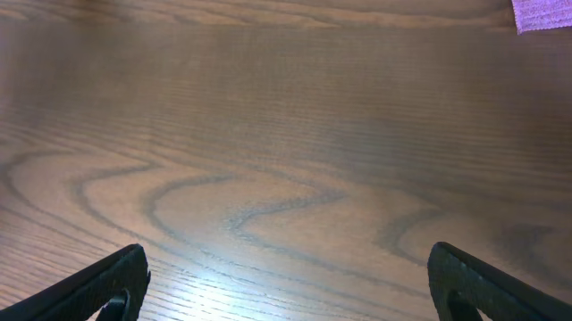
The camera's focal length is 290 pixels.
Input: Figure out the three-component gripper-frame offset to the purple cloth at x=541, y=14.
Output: Head 22.8 cm to the right, 8.2 cm up and 21.7 cm forward.
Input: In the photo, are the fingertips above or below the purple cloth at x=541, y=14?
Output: The fingertips appear below the purple cloth at x=541, y=14 in the photo.
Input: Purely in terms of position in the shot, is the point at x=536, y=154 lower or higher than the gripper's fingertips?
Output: In the shot, the point at x=536, y=154 appears higher than the gripper's fingertips.
